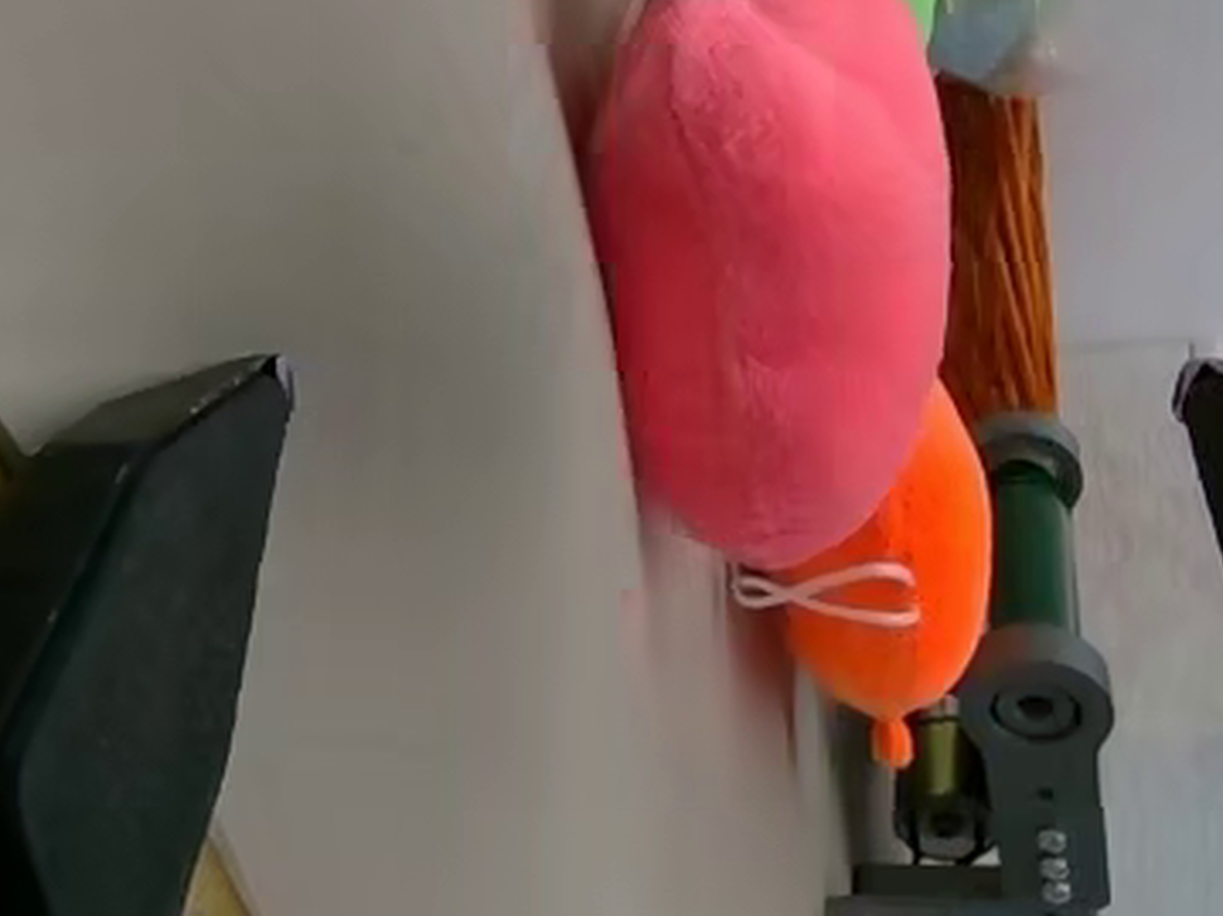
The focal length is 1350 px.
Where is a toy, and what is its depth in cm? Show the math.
Location: (764, 154)
Endpoints: (591, 201), (943, 138)
Size in the image = √((943 - 591)² + (201 - 138)²) = 358 px
Actual size ≈ 4.6 cm
Distance = focal length × actual size / size in the image = 1350 × 4.6 / 358 = 17.3 cm
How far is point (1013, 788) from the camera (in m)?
0.353
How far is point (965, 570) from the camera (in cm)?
26.0
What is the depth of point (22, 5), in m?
0.084
